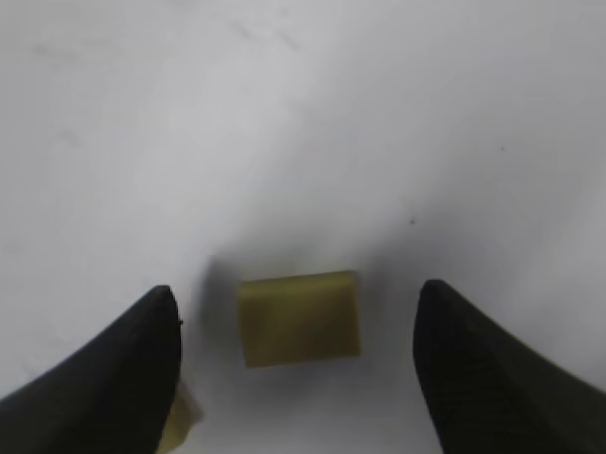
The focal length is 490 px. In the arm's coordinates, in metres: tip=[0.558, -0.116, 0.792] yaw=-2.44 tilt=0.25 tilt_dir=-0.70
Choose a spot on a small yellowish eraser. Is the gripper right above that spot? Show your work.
Small yellowish eraser: at (298, 318)
Where the gripper would land: (300, 317)
Offset right in the image ≈ -0.001 m
Offset up in the image ≈ 0.000 m
Image right, in the arm's axes = (cos(yaw), sin(yaw)) = (cos(-2.44), sin(-2.44)) = (-0.764, -0.645)
Image up, in the arm's axes = (-sin(yaw), cos(yaw)) = (0.645, -0.764)
Move = offset right × image right + offset up × image up = -0.001 × (-0.764, -0.645) + 0.000 × (0.645, -0.764) = (0.001, 0.001) m
Goal = tip + move = (0.558, -0.116) + (0.001, 0.001) = (0.559, -0.115) m
Length of the move = √(0.001² + 0.001²) = 0.001 m
Lined up (within 0.02 m)? 0.001 < 0.02, so yes
